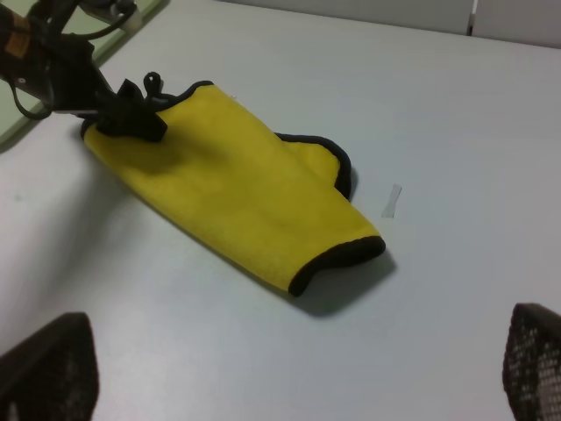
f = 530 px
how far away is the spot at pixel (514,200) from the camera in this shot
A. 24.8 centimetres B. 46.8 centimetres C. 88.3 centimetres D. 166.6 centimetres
B
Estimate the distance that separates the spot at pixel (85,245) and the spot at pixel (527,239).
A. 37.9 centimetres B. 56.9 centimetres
A
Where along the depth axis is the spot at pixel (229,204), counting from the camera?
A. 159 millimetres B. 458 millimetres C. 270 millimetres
B
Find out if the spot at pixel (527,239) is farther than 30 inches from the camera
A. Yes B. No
B
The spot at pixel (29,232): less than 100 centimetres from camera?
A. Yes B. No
A
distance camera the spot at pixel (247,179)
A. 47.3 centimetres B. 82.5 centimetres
A
